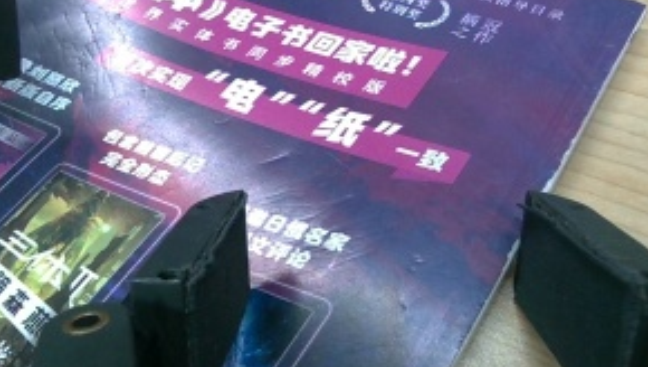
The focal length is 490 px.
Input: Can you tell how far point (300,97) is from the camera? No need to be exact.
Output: approximately 136 mm
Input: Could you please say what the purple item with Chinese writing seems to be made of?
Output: Glossy paper
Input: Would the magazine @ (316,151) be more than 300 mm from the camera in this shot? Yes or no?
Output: no
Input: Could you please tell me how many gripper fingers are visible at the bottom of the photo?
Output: Two gripper fingers are visible.
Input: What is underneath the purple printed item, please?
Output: A light wood-grain surface
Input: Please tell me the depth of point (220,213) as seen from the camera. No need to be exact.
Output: approximately 85 mm
